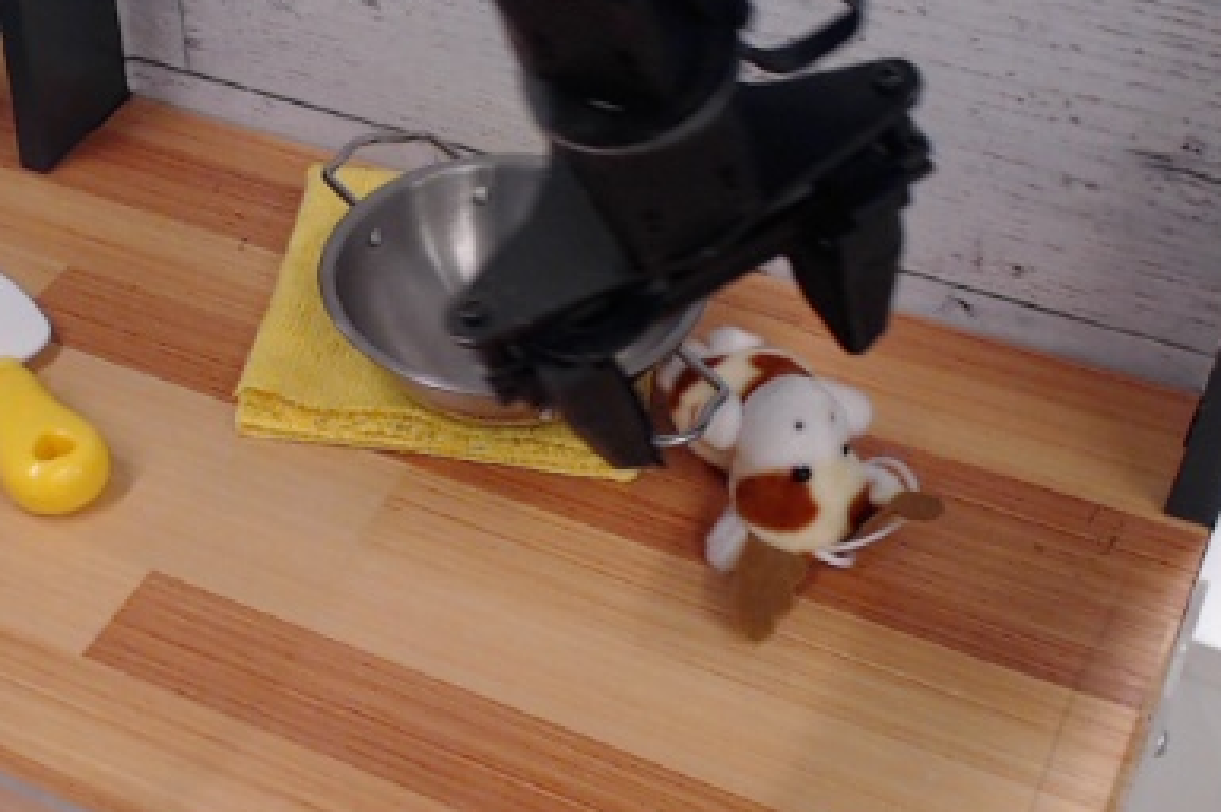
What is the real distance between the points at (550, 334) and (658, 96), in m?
0.07
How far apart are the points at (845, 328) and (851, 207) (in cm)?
4.6
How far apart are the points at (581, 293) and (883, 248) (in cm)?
6.7
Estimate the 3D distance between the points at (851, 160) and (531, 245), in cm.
6.6
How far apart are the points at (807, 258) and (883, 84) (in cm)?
5.5
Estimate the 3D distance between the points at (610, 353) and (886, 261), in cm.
6.2
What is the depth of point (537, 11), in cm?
32.4
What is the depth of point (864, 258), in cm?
39.5
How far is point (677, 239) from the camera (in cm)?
37.2
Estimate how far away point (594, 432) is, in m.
0.41
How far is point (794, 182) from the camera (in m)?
0.37
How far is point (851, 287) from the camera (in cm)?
40.2
